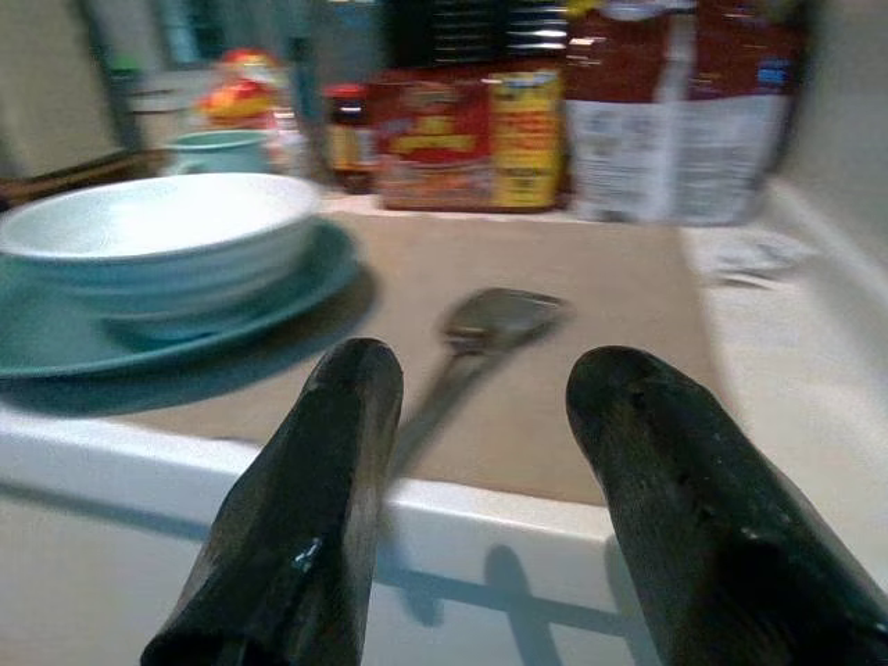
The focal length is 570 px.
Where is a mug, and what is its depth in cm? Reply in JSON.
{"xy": [224, 151], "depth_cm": 43.7}
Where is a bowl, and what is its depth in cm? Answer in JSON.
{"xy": [171, 257], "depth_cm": 23.1}
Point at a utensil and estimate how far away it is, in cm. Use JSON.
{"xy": [497, 319], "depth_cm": 29.1}
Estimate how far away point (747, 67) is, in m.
0.40
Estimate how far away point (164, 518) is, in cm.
23.5
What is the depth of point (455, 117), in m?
0.48
